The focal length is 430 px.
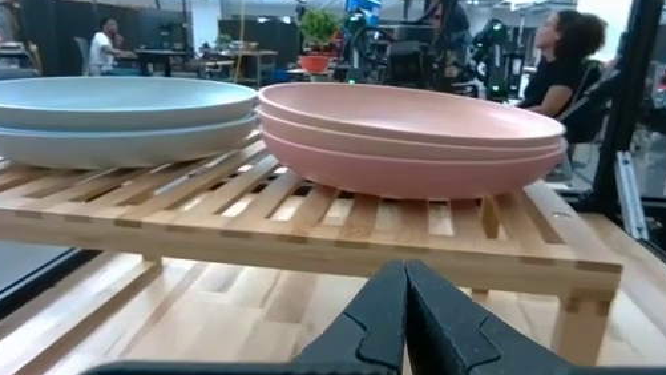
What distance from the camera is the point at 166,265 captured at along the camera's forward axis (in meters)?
0.54

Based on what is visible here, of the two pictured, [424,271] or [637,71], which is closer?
[424,271]

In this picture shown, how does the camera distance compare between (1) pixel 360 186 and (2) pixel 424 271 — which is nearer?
(2) pixel 424 271

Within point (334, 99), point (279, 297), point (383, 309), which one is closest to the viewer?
point (383, 309)

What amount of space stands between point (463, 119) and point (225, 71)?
4575 mm

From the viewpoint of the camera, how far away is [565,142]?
0.808 feet

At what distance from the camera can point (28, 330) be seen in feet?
1.34

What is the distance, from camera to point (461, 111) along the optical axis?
34.1 cm

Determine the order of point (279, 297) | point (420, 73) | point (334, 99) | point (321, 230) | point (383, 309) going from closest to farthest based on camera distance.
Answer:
point (383, 309), point (321, 230), point (334, 99), point (279, 297), point (420, 73)

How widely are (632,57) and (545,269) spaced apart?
649 millimetres

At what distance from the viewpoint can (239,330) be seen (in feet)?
1.32

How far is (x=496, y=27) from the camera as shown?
2.05 meters

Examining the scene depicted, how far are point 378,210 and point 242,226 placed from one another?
0.236 ft

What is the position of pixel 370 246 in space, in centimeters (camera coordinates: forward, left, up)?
(19.8, -1.8, -2.8)

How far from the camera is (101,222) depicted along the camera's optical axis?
0.740 ft

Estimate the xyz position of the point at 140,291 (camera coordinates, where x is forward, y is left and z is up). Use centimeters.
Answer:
(47.3, 20.5, -11.2)

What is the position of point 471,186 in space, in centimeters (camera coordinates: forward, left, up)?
(22.2, -7.3, 0.0)

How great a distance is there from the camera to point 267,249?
0.21m

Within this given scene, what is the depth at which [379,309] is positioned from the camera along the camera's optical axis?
7.4 cm

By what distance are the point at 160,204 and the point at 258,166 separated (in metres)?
0.09

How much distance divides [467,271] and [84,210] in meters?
0.20

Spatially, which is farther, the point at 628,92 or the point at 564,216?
the point at 628,92

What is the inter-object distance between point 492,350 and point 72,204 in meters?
0.24
